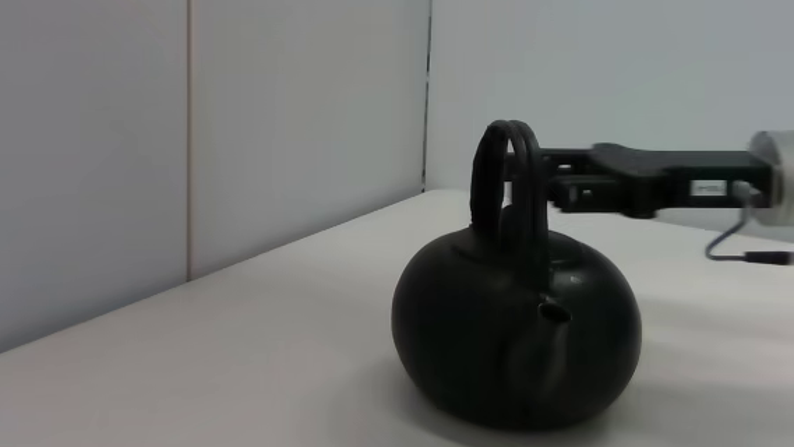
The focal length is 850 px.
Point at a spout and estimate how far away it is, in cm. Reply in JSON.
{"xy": [537, 362], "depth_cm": 41.6}
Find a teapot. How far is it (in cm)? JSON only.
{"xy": [517, 324], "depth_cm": 41.9}
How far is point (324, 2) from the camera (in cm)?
79.8
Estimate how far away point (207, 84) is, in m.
0.67
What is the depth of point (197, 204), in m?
0.68
